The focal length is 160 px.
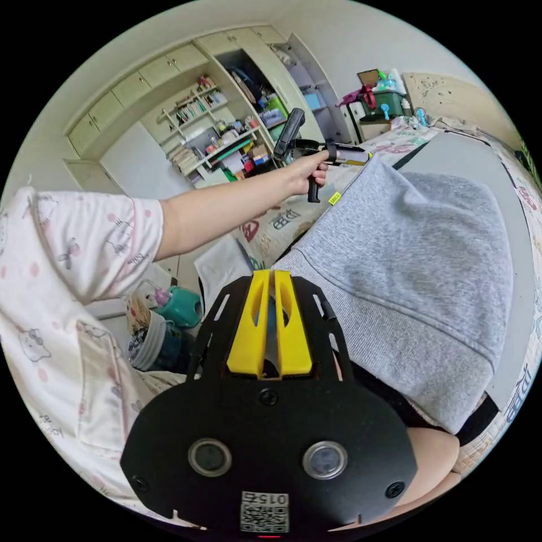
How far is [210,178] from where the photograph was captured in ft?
7.769

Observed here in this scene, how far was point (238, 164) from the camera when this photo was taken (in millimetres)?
2629

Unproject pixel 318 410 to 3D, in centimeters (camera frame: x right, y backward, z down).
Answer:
(1.5, -4.0, 4.4)

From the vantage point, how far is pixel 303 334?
0.240ft

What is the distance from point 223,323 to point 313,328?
45 mm

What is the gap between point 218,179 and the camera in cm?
244.4

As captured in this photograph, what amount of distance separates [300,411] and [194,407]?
0.116 ft

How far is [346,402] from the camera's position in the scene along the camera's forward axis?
41 millimetres

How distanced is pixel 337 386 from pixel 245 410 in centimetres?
3.3

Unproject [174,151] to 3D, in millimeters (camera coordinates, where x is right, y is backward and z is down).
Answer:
(-1563, -1823, -2029)

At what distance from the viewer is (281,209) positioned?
2.084ft

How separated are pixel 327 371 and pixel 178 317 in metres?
1.596

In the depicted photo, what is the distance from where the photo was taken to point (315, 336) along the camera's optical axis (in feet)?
0.235

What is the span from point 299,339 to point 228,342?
3.3 cm

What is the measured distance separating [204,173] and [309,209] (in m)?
2.661

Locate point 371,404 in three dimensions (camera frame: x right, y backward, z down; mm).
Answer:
(36, -39, 45)

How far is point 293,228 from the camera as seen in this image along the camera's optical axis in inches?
20.15

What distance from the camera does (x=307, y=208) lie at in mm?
548
